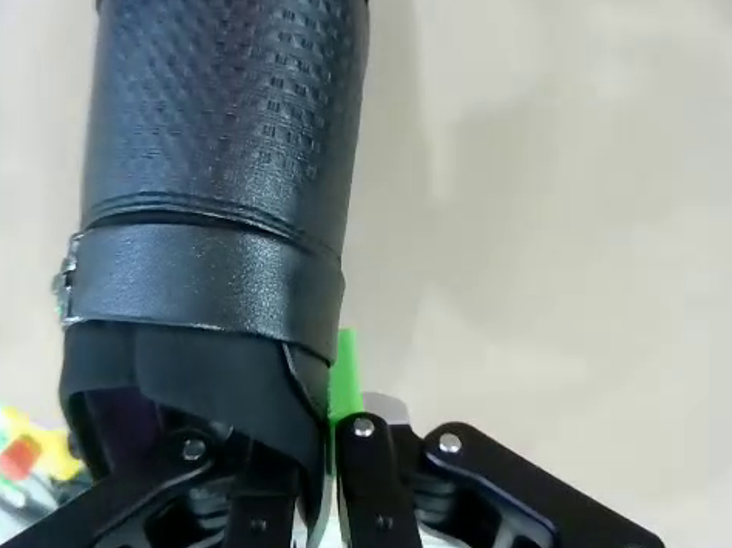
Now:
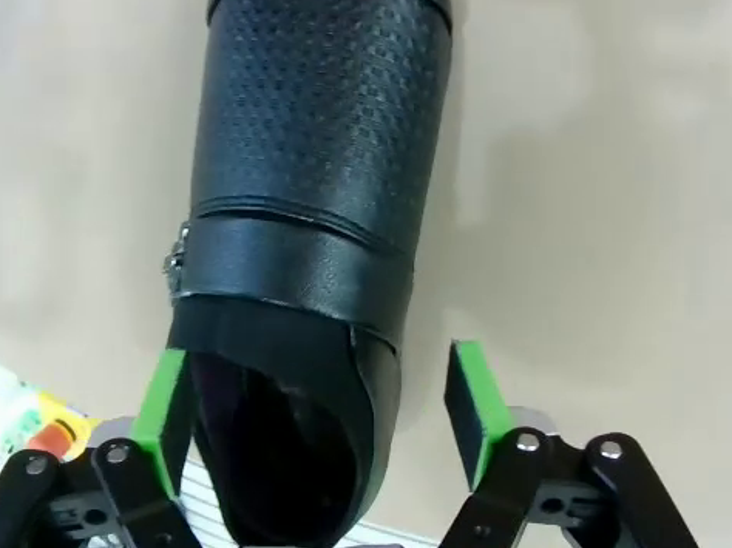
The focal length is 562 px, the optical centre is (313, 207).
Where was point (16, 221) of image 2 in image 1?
out of view
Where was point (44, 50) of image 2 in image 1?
out of view
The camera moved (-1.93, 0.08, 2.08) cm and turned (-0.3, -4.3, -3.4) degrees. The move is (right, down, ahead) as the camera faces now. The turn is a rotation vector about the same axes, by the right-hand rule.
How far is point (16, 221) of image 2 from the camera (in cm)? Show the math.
In image 1: out of view, so can't triangulate
Depth ~ 29.7 cm
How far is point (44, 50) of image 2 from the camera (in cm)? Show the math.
In image 1: out of view, so can't triangulate
Depth ~ 24.9 cm
